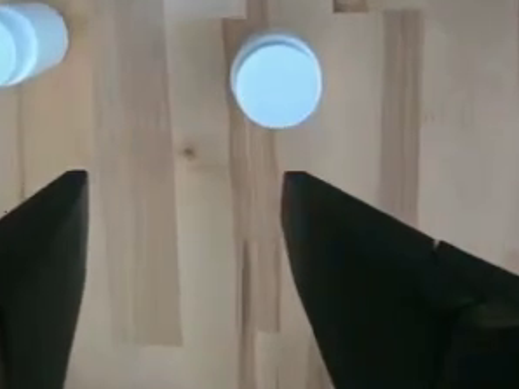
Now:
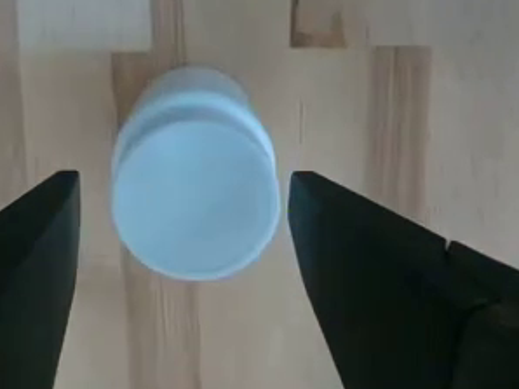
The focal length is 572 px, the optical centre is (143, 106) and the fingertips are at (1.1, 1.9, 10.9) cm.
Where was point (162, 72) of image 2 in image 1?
[254, 30]
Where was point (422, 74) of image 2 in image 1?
[419, 28]
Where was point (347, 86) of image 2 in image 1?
[370, 36]
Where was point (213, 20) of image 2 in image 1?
out of view
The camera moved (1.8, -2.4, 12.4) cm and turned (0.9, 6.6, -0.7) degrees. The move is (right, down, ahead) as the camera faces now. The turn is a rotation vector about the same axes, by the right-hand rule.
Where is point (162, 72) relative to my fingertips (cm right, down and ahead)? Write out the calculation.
In image 1: (254, 30)
Lens distortion: small
With the camera's turn undone = (254, 30) rotated by (-0.9, -6.6, 0.7) degrees = (188, 41)
Parallax in y = 41 - 72 = -31 px
Pixels from centre = 41 - 106 = -65 px
Depth = (focal length * move down - pixels from centre * move ahead) / parallax = (572 * (-2.4) - (-65) * 12.4) / (-31) = (-1372.8 - (-806)) / (-31) = -566.8 / (-31) = 18.3 cm
Right of the camera = (x - centre x) * depth / focal length = (162 - 143) * 18.3 / 572 = 0.6 cm
Down from the camera = (y - centre y) * depth / focal length = (72 - 106) * 18.3 / 572 = -1.1 cm
From the fingertips = (right, down, depth) - fingertips = (0.6, -1.1, 18.3) - (1.1, 1.9, 10.9) = (-0.5, -3.0, 7.4) cm
Would the fingertips close on that exact spot? no
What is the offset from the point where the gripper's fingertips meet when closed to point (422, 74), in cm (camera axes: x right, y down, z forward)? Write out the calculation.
In image 1: (419, 28)
Lens distortion: small
With the camera's turn undone = (419, 28) rotated by (-0.9, -6.6, 0.7) degrees = (342, 43)
Parallax in x = 342 - 422 = -80 px
Pixels from centre = 342 - 143 = 199 px
Depth = (focal length * move right - pixels from centre * move ahead) / parallax = (572 * 1.8 - 199 * 12.4) / (-80) = (1029.6 - 2467.6) / (-80) = -1438 / (-80) = 18.0 cm
Right of the camera = (x - centre x) * depth / focal length = (422 - 143) * 18.0 / 572 = 8.8 cm
Down from the camera = (y - centre y) * depth / focal length = (74 - 106) * 18.0 / 572 = -1.0 cm
From the fingertips = (right, down, depth) - fingertips = (8.8, -1.0, 18.0) - (1.1, 1.9, 10.9) = (7.7, -2.9, 7.1) cm
Would the fingertips close on that exact spot? no
